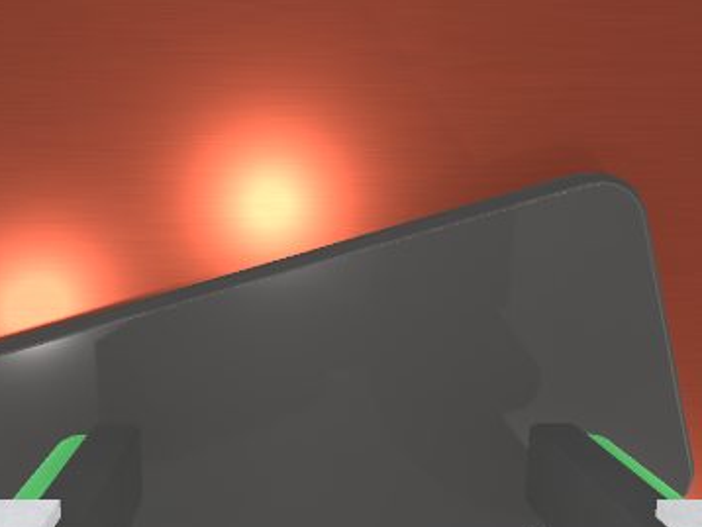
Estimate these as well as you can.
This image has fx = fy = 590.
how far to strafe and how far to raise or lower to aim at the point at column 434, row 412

You'd go 0.8 inches right and 0.2 inches up.

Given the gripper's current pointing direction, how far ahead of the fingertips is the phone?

0.4 inches along the approach axis.

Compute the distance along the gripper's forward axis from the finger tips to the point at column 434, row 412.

It's 0.4 inches.

